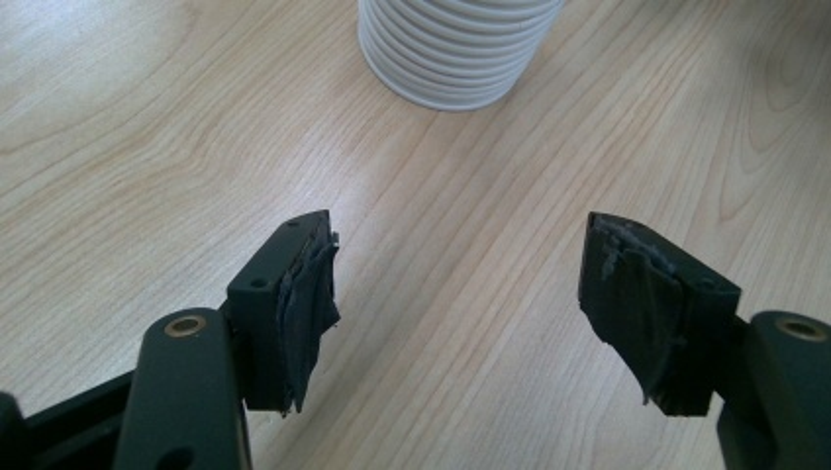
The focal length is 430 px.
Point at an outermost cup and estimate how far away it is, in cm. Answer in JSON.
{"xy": [447, 49], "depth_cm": 14.2}
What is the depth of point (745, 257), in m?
0.176
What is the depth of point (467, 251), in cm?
15.4
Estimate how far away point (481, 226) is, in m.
0.158
